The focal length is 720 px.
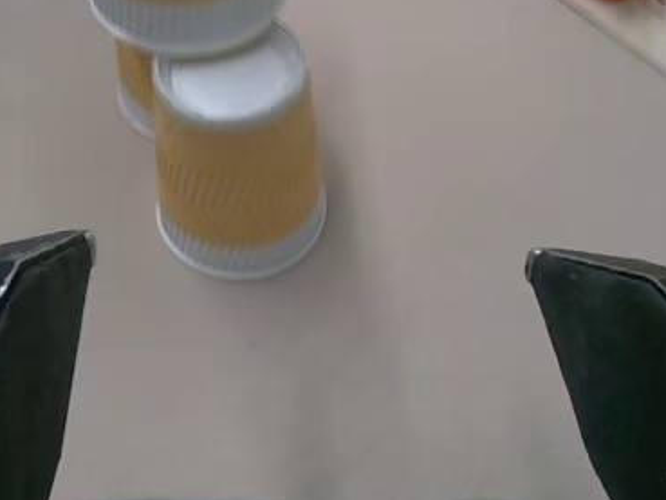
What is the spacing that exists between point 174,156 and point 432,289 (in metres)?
0.11

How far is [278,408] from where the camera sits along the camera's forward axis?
256mm

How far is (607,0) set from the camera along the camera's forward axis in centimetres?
38.2

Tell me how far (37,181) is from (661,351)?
0.28 meters

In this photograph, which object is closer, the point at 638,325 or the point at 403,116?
the point at 638,325

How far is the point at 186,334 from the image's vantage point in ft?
0.88

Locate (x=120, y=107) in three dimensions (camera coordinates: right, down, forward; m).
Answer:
(-0.099, -0.067, 0.323)

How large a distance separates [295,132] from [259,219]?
38 millimetres

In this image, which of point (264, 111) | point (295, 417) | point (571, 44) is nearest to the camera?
point (264, 111)

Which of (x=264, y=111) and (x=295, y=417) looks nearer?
(x=264, y=111)

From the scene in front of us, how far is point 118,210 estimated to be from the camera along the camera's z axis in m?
0.29

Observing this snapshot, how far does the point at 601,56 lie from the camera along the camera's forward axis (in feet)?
1.18

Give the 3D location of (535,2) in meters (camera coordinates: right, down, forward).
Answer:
(0.105, -0.130, 0.381)

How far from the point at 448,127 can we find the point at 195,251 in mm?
131

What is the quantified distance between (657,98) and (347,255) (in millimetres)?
173

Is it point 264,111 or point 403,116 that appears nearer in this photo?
point 264,111

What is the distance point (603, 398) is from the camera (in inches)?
3.46

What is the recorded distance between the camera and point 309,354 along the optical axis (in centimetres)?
26.7

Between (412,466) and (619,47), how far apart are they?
239 millimetres

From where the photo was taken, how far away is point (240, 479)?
9.49 inches

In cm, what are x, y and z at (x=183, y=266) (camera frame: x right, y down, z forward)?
(-6.0, 0.6, 28.4)

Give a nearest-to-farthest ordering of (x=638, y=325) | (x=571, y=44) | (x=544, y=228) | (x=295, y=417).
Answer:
(x=638, y=325) → (x=295, y=417) → (x=544, y=228) → (x=571, y=44)

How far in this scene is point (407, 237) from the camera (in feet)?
0.98
